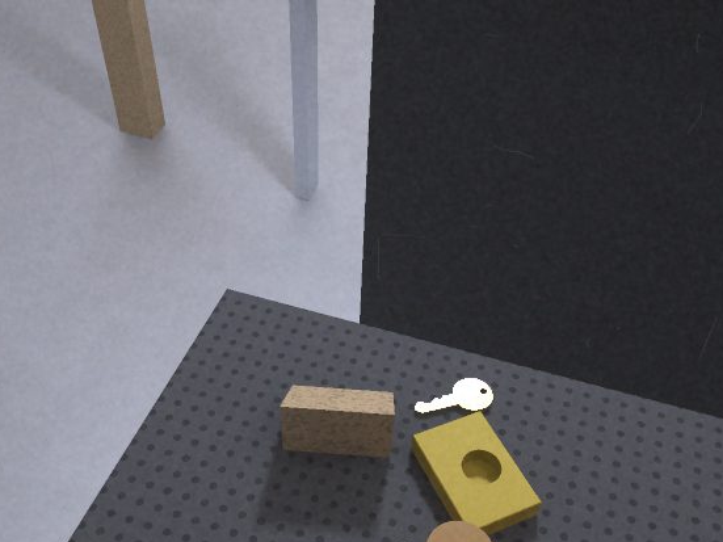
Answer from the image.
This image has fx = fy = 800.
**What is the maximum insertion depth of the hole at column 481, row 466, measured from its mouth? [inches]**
0.4

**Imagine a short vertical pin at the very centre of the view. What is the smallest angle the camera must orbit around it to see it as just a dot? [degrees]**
46

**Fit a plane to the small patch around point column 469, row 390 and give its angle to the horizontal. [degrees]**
0

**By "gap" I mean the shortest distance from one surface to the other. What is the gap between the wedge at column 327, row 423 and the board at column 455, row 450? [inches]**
0.4

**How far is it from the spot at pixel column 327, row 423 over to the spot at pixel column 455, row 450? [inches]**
2.7

